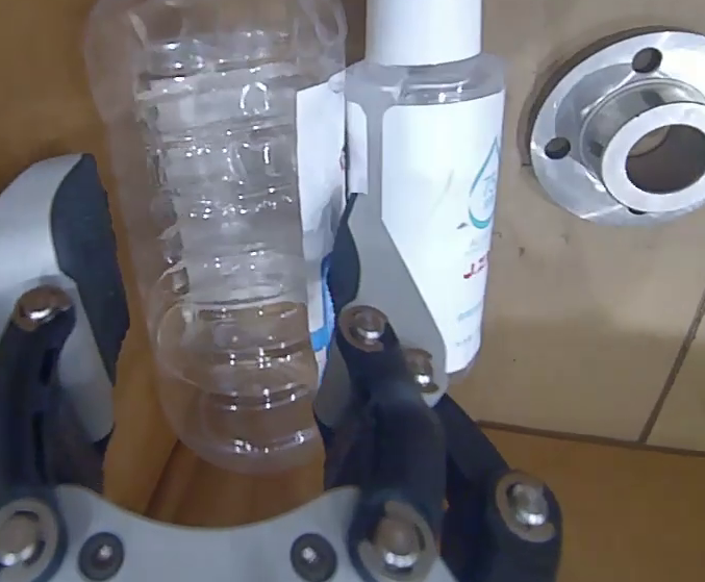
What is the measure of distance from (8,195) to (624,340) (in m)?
0.214

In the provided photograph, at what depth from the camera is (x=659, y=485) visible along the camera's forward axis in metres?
0.228

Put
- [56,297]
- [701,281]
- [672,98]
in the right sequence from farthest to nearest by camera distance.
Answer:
[701,281] → [672,98] → [56,297]

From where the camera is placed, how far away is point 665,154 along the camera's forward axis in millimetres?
169

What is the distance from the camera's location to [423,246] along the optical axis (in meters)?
0.148

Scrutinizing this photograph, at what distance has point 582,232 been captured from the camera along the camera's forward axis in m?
0.189

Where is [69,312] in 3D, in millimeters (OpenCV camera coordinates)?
(-51, 5, 83)

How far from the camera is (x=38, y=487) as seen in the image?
0.063 meters

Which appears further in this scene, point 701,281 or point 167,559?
point 701,281

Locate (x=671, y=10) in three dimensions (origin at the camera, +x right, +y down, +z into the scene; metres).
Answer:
(0.089, -0.078, 0.149)

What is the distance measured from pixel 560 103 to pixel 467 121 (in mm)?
46

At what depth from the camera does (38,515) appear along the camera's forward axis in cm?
5.9

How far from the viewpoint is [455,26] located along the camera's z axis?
0.124m

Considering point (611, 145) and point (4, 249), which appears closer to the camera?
point (4, 249)

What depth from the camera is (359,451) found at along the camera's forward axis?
0.271ft

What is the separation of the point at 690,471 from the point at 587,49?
0.563ft

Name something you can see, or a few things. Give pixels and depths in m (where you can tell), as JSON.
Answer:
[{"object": "clear plastic bottle", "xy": [210, 87]}, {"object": "white spray bottle", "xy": [431, 121], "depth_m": 0.130}, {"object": "metal flange", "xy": [646, 126], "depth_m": 0.149}]

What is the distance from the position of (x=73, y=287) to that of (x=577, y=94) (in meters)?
0.150
